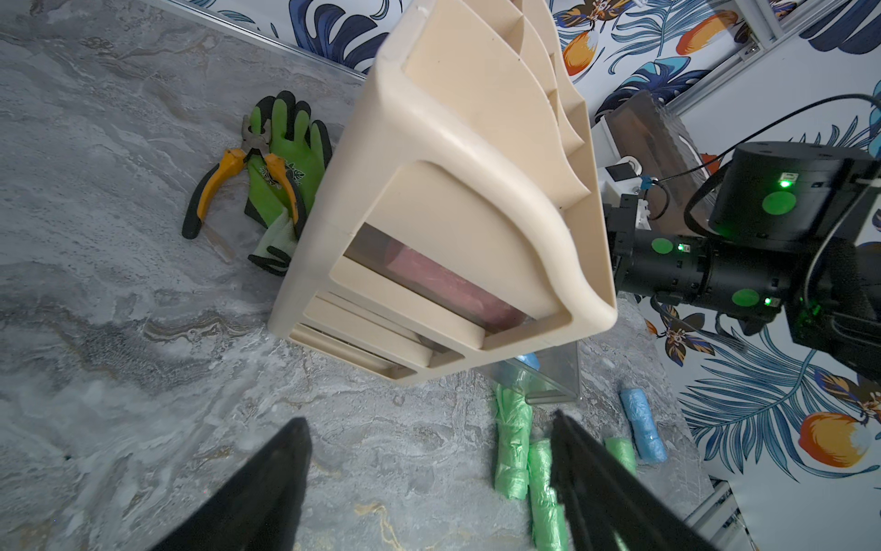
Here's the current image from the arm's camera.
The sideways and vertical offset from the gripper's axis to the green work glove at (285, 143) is 7.1 inches left and 1.5 inches up.
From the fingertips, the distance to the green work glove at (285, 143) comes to 15.0 inches.
